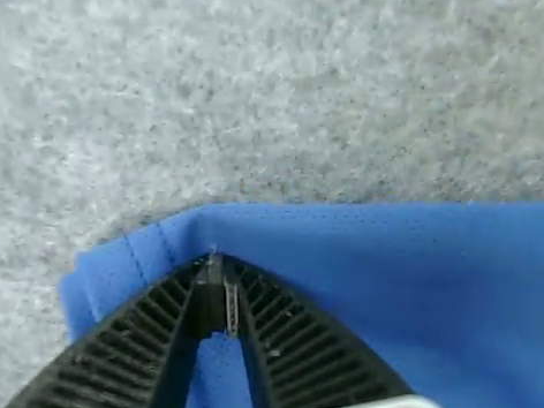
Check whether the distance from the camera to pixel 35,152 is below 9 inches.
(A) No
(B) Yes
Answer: B
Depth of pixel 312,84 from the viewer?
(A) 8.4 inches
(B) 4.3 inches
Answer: B
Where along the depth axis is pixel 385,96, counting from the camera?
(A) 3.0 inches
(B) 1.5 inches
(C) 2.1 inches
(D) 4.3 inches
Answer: D
